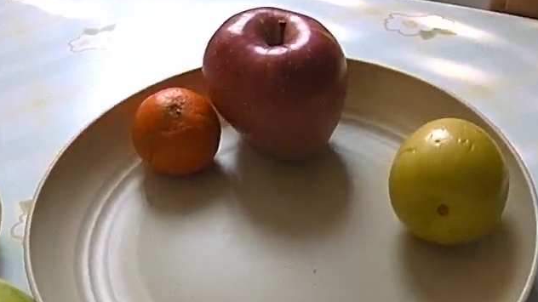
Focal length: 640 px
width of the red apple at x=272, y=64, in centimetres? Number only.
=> 6.2
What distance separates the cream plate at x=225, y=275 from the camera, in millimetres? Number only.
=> 243
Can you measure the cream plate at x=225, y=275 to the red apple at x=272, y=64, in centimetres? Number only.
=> 8.5
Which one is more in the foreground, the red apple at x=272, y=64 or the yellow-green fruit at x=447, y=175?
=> yellow-green fruit
